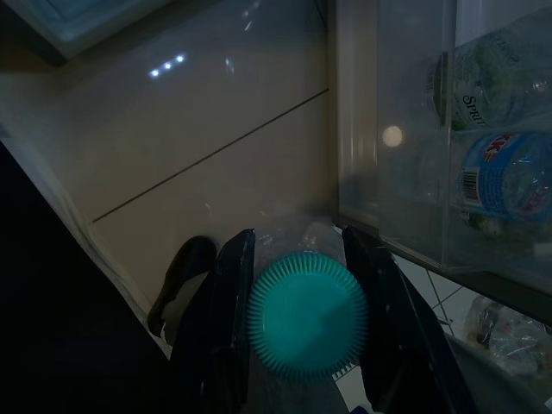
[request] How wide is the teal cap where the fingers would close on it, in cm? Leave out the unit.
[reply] 2.7
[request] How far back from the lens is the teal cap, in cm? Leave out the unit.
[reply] 7.9
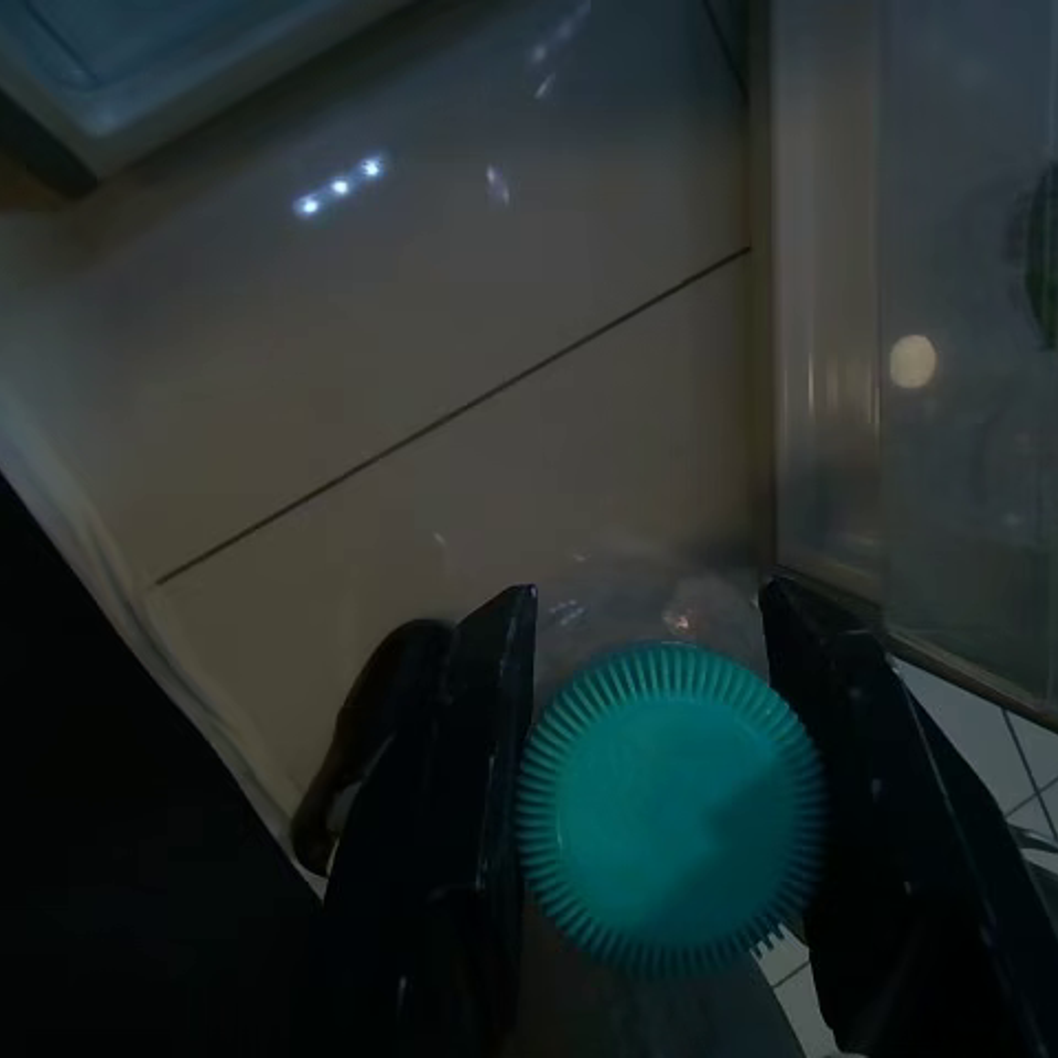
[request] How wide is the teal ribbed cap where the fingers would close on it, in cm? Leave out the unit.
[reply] 2.7
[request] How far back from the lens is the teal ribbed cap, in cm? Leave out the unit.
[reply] 7.9
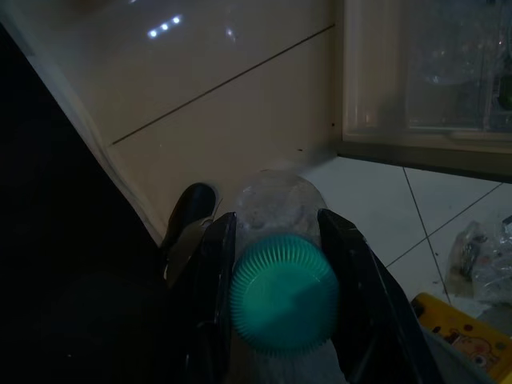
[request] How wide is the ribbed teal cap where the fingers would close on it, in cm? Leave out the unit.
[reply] 2.6
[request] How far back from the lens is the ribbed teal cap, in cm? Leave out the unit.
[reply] 7.8
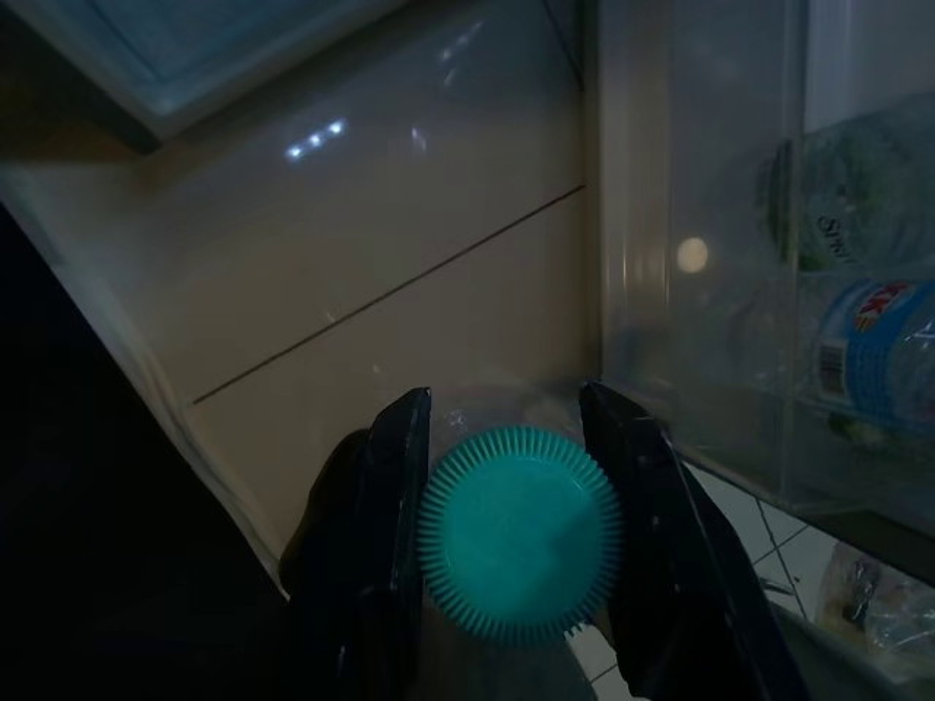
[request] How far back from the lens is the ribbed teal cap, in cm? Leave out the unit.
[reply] 8.0
